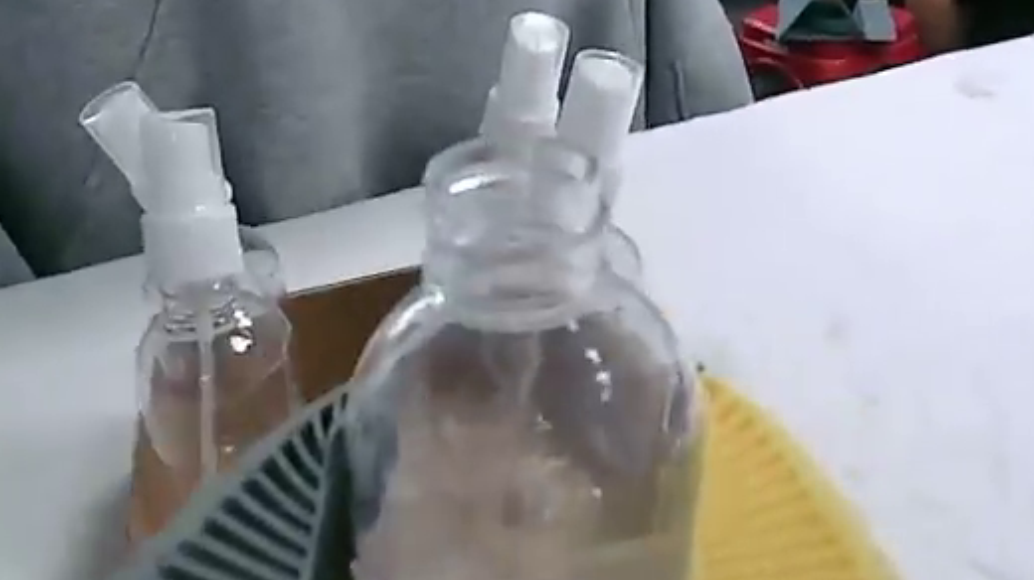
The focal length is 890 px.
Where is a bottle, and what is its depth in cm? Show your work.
Position in the image: (521, 422)
Edges: (346, 416), (700, 416)
Size in pixels = 700 − 346 = 354 px
Real size ≈ 4.2 cm
Distance = focal length × real size / size in pixels = 890 × 4.2 / 354 = 10.6 cm
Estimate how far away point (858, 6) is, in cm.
159.8
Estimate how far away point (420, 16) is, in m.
0.48
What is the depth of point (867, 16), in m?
1.59
